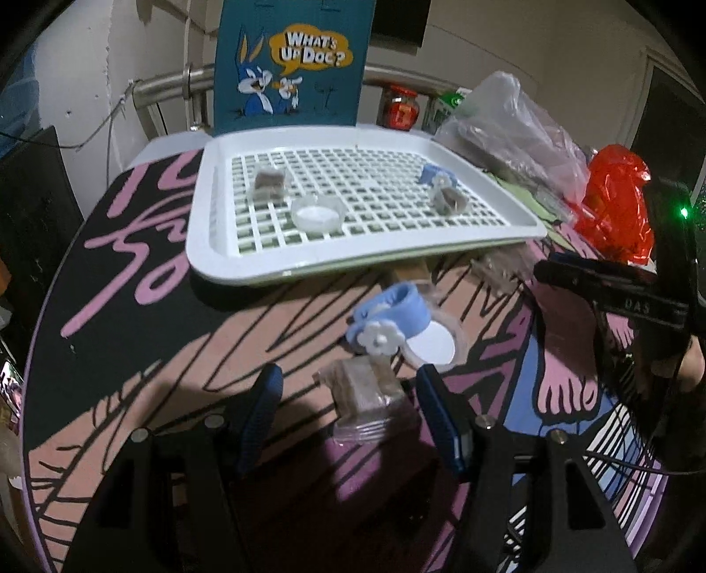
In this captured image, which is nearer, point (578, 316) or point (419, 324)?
point (419, 324)

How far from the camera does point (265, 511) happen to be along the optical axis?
8.4cm

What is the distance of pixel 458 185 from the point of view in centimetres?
30.3

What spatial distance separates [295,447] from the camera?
0.106 meters

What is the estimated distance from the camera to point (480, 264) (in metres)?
0.190

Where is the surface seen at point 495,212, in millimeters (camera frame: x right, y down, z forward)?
(170, -100, 271)

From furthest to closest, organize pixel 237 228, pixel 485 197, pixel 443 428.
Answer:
1. pixel 485 197
2. pixel 237 228
3. pixel 443 428

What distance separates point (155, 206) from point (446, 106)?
0.584 m

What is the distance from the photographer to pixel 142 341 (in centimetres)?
12.3

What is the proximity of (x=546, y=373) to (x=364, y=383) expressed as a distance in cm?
13.7

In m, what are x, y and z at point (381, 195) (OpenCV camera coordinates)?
(0.030, -0.097, 0.243)

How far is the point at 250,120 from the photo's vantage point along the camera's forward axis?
1.201 feet

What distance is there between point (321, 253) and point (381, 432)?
9.1 cm

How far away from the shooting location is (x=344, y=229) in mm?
195

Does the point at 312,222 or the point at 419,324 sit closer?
the point at 419,324

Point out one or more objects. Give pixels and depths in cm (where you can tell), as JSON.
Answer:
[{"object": "small clear round lid", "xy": [434, 346]}, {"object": "table", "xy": [132, 351], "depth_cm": 11.7}, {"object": "white flower", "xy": [381, 339], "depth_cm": 12.6}, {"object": "blue flower strap", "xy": [434, 176], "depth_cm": 26.6}, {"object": "wrapped brown block", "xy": [269, 183], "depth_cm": 20.1}, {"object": "red-lidded jar", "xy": [399, 108], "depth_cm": 46.5}]

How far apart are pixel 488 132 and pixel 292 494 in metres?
0.567

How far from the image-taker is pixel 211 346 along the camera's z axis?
13.2 centimetres
